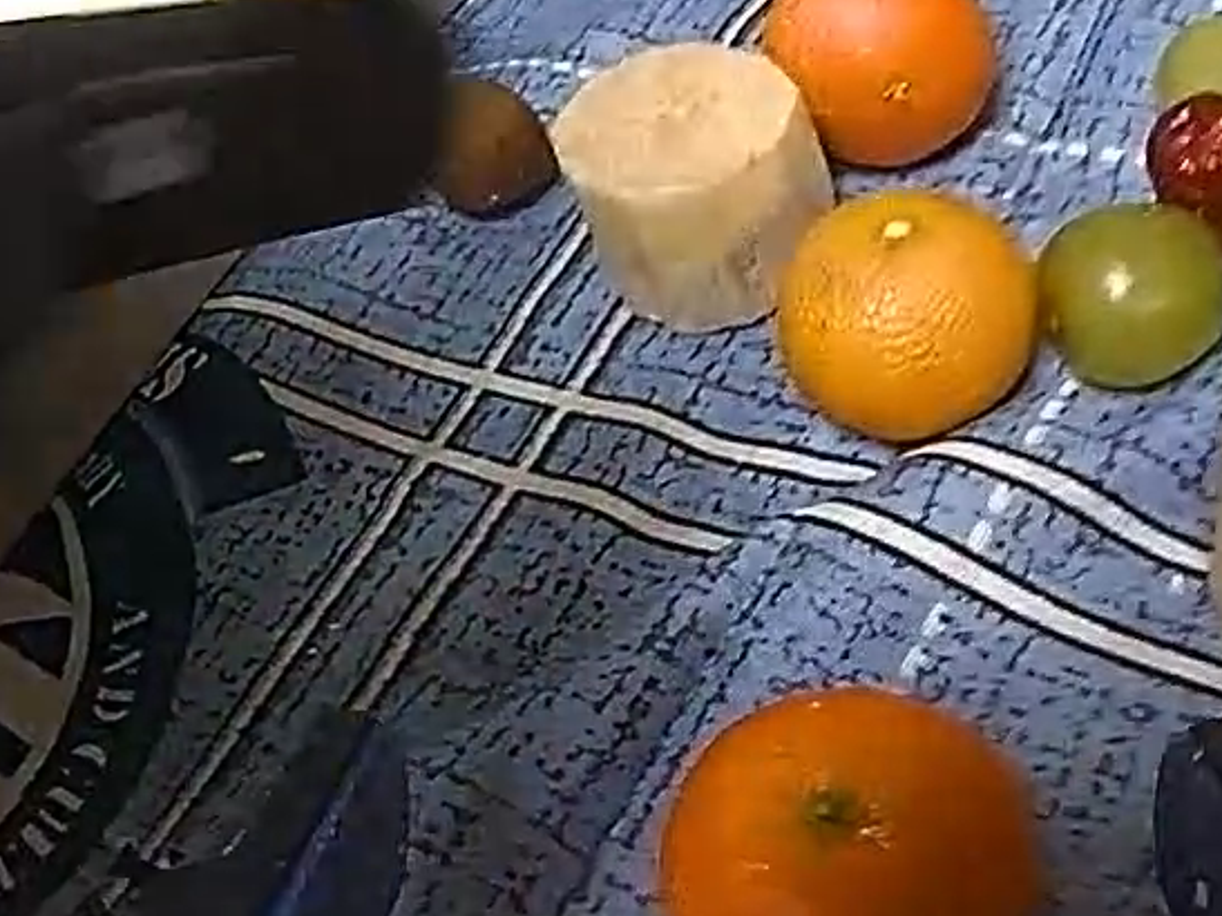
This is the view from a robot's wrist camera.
Question: Suppose the green fruit seen at (1135,278) and the banana chunk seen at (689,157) swapped spots. In the image, which side of the banana chunk would the green fruit seen at (1135,278) then be on: right or left?
1: left 2: right
Answer: 1

Question: The arm nudges the green fruit seen at (1135,278) directly toward the banana chunk. In which image direction does the green fruit seen at (1135,278) move, right or left?
1: left 2: right
Answer: 1

